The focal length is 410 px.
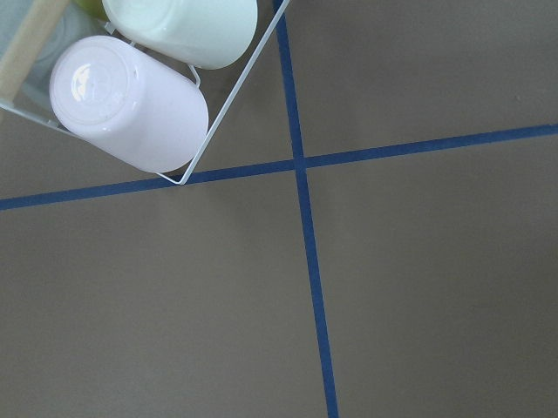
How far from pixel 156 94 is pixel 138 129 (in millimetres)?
23

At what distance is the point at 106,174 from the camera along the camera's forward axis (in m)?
0.385

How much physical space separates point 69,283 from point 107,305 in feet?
0.139

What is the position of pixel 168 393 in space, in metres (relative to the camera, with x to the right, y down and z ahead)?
(-0.105, 0.172, 0.383)

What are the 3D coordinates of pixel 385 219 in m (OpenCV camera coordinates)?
(0.099, 0.007, 0.378)

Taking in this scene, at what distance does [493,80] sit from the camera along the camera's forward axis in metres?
0.375

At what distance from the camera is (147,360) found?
38.4cm

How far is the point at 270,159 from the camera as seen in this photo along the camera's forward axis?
0.381m

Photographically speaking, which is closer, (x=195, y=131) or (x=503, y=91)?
(x=195, y=131)

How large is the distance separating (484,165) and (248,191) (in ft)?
0.720

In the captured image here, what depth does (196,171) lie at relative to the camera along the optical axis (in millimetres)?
383

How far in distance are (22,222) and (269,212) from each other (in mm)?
238

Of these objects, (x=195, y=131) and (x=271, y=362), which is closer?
(x=195, y=131)

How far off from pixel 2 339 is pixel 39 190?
14.8 cm

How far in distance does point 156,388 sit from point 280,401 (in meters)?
0.118

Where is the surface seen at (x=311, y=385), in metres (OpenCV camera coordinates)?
(0.030, 0.163, 0.379)

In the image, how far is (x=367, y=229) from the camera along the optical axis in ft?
1.240

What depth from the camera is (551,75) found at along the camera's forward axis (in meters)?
0.373

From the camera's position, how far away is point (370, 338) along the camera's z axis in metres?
0.378

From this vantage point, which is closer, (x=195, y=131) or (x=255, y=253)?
(x=195, y=131)

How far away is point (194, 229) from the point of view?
38.3 centimetres
